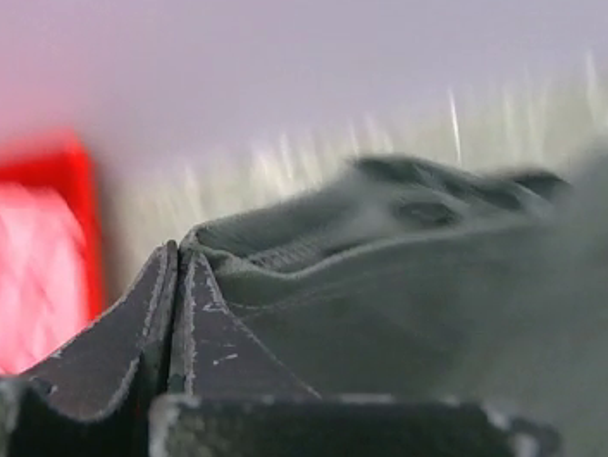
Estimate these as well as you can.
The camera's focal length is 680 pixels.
**How much further from the lens than point (164,25) is point (440,97) in cm?**
17.2 cm

**Which of point (57,104) and point (607,87) is at the greater distance from the camera?**
point (607,87)

**What's the z-distance of point (66,116) from the camera in cm?**
60.1 cm

